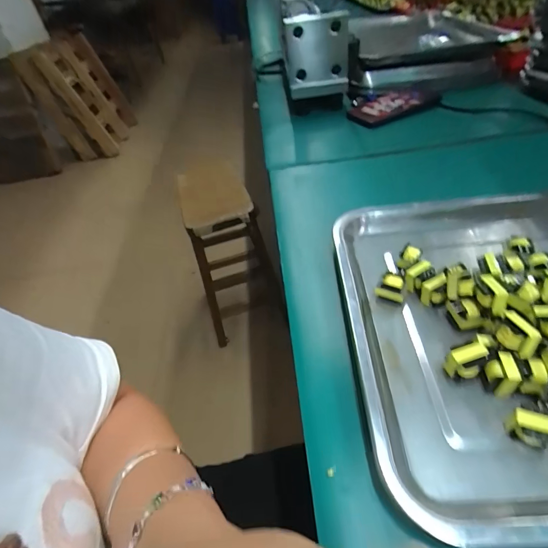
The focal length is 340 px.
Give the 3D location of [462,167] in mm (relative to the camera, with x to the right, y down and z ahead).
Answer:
(282, -157, 504)

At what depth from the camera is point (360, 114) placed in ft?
1.95

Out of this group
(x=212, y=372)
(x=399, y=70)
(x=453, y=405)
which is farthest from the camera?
(x=212, y=372)

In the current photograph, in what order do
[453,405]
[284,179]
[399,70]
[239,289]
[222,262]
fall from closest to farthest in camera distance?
[453,405], [284,179], [399,70], [239,289], [222,262]

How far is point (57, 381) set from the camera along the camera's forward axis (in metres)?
0.23

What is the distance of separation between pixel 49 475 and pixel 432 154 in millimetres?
548

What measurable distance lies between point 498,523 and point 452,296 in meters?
0.15

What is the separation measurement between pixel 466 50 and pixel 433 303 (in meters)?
0.61

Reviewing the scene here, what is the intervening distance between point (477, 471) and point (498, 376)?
0.06 meters

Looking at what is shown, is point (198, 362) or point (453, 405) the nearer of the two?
point (453, 405)

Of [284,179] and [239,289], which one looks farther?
[239,289]

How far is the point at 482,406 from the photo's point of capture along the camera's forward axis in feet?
0.73

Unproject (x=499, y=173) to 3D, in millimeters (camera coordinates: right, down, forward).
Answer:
(339, -150, 504)

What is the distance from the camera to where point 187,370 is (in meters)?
1.34

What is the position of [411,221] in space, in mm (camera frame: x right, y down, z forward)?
(147, -55, 360)

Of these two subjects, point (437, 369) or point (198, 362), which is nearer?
point (437, 369)

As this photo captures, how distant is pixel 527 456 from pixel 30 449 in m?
0.29

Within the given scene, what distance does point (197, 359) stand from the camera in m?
1.34

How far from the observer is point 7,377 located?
0.20 m

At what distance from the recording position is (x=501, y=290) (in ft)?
0.78

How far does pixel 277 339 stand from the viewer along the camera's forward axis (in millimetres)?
1283

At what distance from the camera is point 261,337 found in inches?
50.86

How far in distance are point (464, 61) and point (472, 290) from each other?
602 millimetres
